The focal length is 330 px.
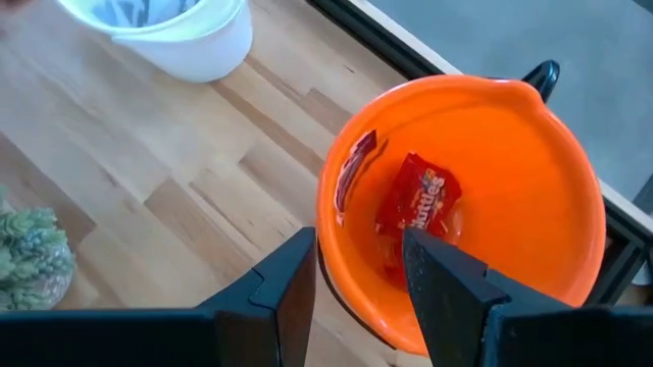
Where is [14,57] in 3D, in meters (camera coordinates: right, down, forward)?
(-0.345, -0.136, 0.354)

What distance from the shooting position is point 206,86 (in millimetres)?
349

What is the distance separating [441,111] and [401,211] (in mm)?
110

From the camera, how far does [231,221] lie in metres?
0.325

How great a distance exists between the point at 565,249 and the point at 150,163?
0.362m

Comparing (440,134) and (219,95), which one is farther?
(219,95)

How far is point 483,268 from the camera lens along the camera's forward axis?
75mm

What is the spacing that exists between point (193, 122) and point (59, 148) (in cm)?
14.0

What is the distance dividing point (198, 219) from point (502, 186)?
10.92 inches

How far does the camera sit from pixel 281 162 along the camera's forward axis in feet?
1.098

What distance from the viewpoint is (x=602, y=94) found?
1266 millimetres

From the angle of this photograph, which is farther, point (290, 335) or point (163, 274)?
point (163, 274)

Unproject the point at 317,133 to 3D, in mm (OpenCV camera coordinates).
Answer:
(-16, -52, 340)

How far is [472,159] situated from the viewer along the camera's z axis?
27.2 cm

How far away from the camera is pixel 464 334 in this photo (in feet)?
0.219

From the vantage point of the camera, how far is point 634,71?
4.204 feet

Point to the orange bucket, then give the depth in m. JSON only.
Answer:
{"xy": [551, 184], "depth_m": 0.216}

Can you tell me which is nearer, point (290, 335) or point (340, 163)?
point (290, 335)
